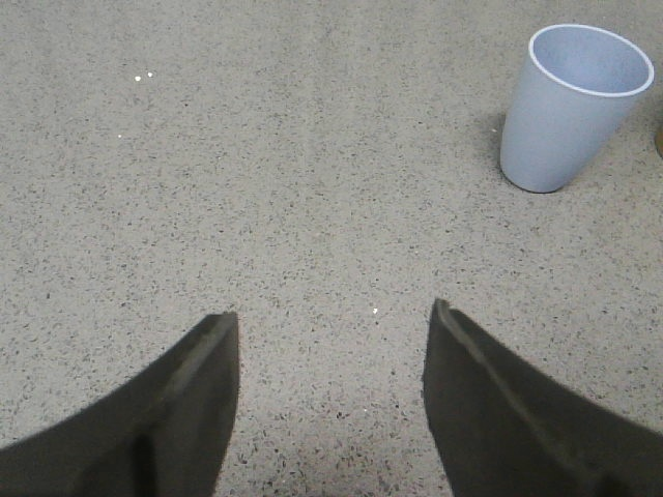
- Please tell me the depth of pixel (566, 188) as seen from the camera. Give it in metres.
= 0.402
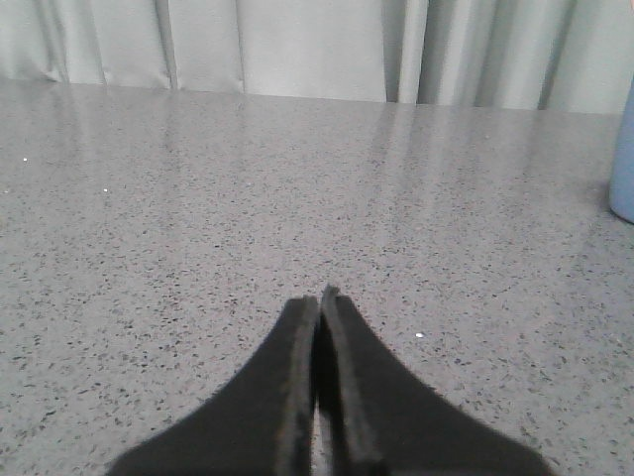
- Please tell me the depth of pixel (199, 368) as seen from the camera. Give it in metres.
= 0.203
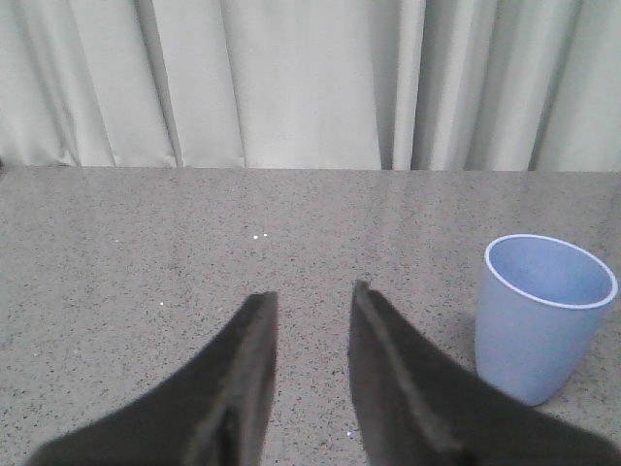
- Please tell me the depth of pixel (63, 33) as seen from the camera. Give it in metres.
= 0.583
